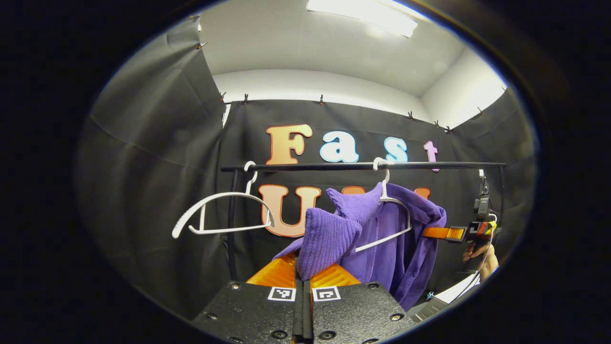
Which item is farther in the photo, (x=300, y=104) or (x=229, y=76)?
(x=229, y=76)

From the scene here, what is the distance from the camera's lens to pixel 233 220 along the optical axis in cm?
32.1

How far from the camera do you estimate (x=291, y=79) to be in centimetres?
187.1

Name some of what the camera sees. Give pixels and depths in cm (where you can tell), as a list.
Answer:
- empty white hanger (219,215)
- purple ribbed garment (370,266)
- black rail (363,166): 29.4 cm

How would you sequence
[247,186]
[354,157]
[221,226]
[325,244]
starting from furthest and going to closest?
[354,157]
[221,226]
[247,186]
[325,244]

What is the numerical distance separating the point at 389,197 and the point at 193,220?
29.48 inches

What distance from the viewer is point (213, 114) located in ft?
2.623

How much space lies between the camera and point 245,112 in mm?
969

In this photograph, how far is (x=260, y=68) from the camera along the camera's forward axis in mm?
1947

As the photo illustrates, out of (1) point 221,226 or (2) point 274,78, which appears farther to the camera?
(2) point 274,78

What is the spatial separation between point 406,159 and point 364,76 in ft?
6.690

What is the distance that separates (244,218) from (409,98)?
295.4 centimetres

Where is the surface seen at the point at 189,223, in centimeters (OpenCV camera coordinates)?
(-51.4, 25.1, 50.0)

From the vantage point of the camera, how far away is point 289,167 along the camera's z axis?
0.335 metres

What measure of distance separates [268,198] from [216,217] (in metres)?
0.303

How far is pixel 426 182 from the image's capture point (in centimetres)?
74.6

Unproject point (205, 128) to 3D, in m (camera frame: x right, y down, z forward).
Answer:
(-0.573, -0.298, 0.713)

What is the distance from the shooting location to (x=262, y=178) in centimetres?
77.7
